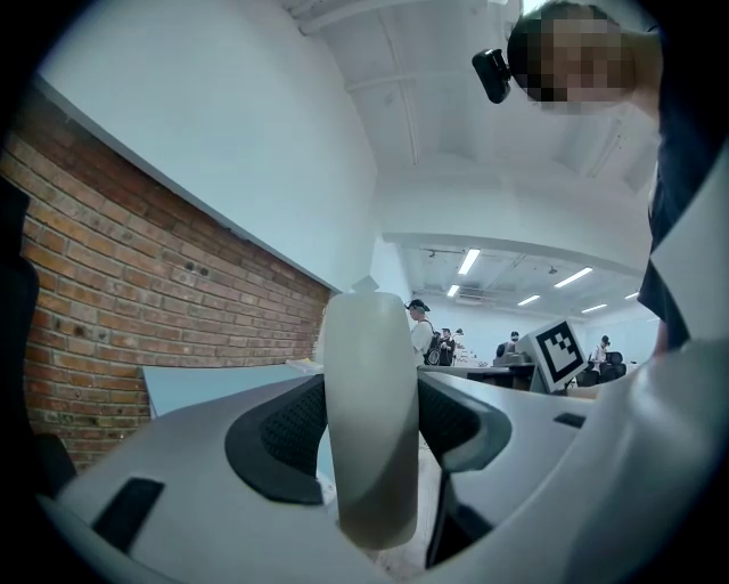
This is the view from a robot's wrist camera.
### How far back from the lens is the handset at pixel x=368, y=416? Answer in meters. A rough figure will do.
0.07 meters

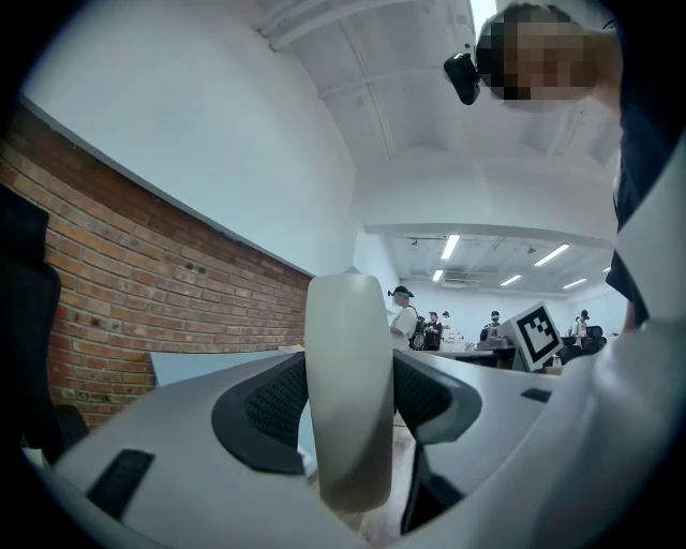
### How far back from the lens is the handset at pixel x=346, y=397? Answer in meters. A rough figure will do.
0.07 meters

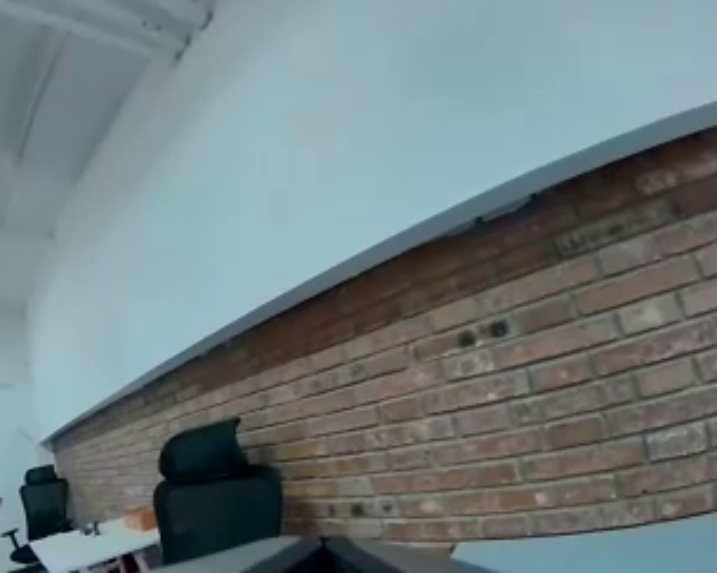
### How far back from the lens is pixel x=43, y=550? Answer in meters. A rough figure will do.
0.95 meters

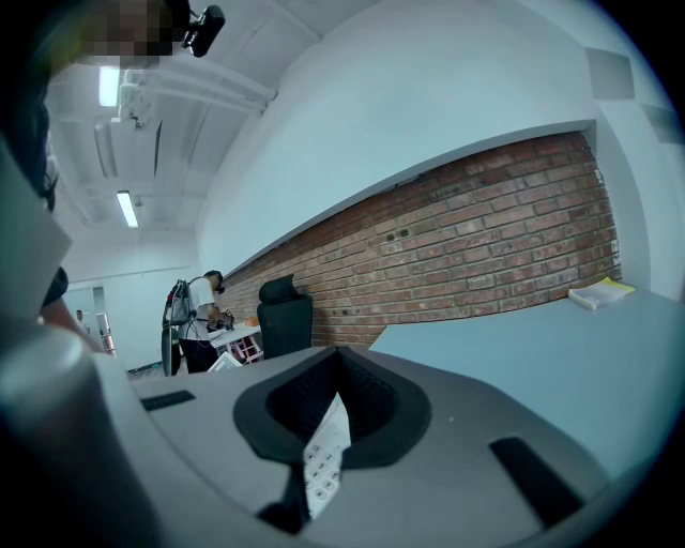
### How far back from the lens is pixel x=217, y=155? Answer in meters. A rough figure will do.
1.67 meters

